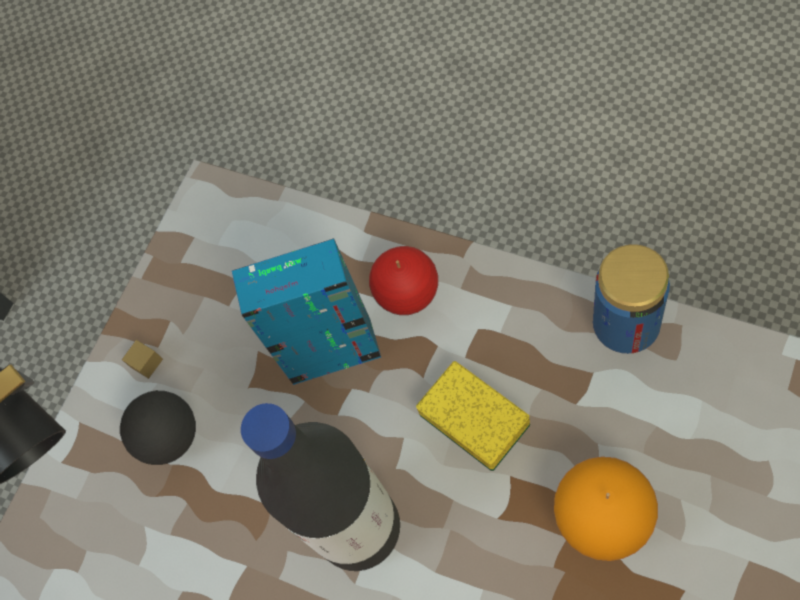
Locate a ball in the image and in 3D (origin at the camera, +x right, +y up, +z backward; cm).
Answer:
(157,427), at (-21.0, -11.0, -87.5)

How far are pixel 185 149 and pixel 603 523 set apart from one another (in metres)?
1.382

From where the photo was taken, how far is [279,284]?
79.4 cm

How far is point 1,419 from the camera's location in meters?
0.787

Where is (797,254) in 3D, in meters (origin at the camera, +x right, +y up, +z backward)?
(0.660, 0.076, -1.682)

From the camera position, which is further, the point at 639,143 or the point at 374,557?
the point at 639,143

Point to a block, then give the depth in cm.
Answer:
(142,359), 94.8 cm

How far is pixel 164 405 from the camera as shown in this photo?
2.904ft

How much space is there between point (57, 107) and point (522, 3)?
0.949m

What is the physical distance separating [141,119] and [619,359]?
136.1 centimetres

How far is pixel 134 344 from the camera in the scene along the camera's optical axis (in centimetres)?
95.6

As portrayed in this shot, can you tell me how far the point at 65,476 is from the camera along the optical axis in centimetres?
93.8

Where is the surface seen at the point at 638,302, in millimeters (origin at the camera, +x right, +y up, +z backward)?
(190, -2, -808)

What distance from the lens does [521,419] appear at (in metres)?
0.868

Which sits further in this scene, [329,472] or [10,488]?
[10,488]

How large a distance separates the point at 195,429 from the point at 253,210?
23.9 centimetres

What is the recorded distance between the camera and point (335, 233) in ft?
3.279

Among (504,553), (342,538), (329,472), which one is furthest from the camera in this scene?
(504,553)

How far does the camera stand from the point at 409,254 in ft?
3.002
